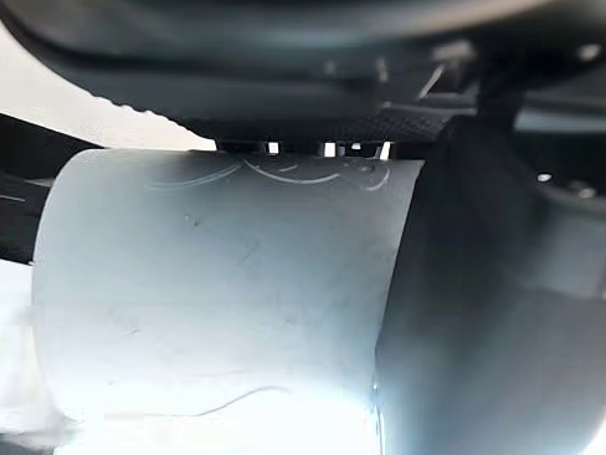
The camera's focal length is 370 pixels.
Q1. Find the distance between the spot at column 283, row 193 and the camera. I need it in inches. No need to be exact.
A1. It's about 3 inches away.

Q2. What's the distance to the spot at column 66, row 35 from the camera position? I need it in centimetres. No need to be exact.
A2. Close to 5 centimetres.

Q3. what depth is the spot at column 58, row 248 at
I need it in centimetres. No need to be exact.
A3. Estimated at 8 centimetres.

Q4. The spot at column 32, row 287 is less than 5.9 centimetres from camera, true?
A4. nope

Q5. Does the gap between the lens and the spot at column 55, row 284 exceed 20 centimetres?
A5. nope

